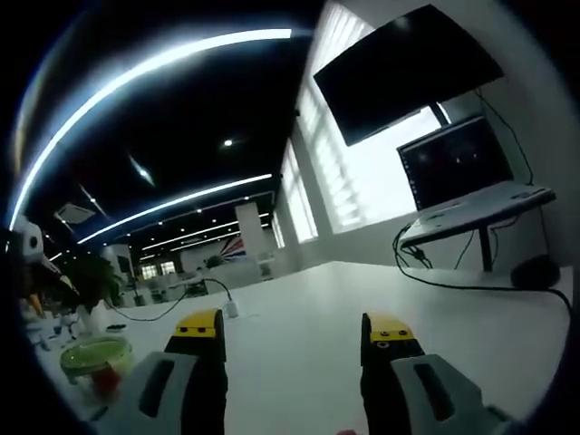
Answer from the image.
[INFO] est. distance the surface at (189, 87) to the surface at (381, 233): 256 cm
[INFO] distance from camera to the surface at (304, 63): 166 cm
[INFO] estimated depth of the surface at (334, 272): 82 cm
[INFO] range the surface at (304, 63) to the surface at (334, 272): 226 cm
